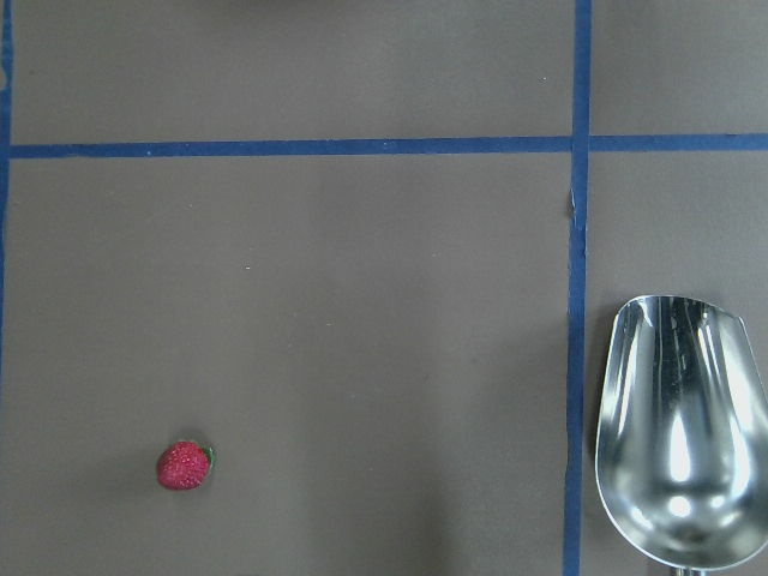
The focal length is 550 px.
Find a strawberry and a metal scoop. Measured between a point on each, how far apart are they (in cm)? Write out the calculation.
Strawberry: pixel (185, 465), depth ≈ 34.9 cm
Metal scoop: pixel (681, 462), depth ≈ 31.7 cm
Gap in the image plane ≈ 29.6 cm
Depth gap = 34.9 - 31.7 = 3.2 cm
Straight-line distance = √(gap in the image plane² + depth gap²) = √(29.6² + 3.2²) = 29.8 cm
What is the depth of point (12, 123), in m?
0.396
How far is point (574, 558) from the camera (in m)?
0.343
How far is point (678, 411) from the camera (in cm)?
32.0
